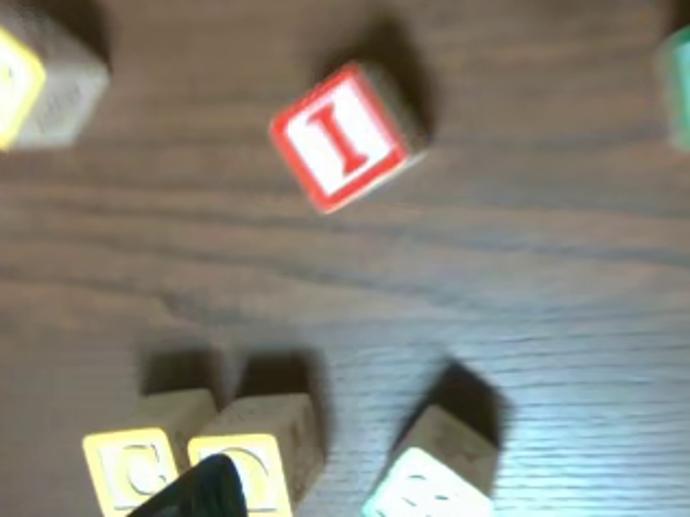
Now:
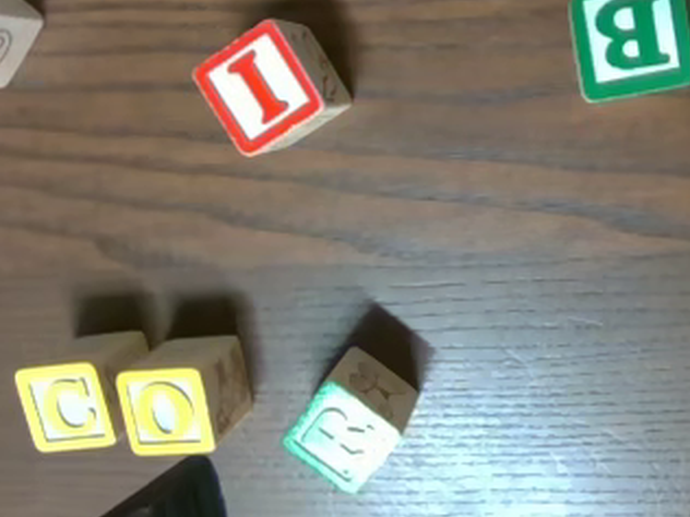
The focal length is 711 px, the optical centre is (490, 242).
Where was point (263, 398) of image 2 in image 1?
[335, 458]
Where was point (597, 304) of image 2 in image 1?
out of view
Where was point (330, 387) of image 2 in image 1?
[415, 453]
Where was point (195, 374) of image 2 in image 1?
[270, 439]
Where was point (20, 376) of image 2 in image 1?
[89, 441]
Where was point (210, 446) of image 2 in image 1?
[287, 515]
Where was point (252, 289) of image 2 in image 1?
[324, 345]
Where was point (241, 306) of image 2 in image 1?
[313, 363]
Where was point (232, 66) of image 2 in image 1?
[310, 119]
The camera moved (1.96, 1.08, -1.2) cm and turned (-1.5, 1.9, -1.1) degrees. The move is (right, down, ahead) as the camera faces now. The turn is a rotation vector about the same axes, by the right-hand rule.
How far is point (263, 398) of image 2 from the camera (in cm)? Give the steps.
Match in image 1: (335, 458)
Lens distortion: small
Corrected for the turn = (335, 458) rotated by (1.5, -1.9, 1.1) degrees = (307, 436)
Disparity in x = 307 - 263 = 44 px
Pixels from centre = 307 - 490 = -183 px
Depth = (focal length * move right - pixels from centre * move ahead) / disparity = (711 * 1.96 - (-183) * (-1.2)) / 44 = (1393.56 - 219.6) / 44 = 1173.96 / 44 = 26.7 cm
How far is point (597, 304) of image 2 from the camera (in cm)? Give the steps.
Match in image 1: out of view, so can't triangulate
Depth by eye: about 23.9 cm
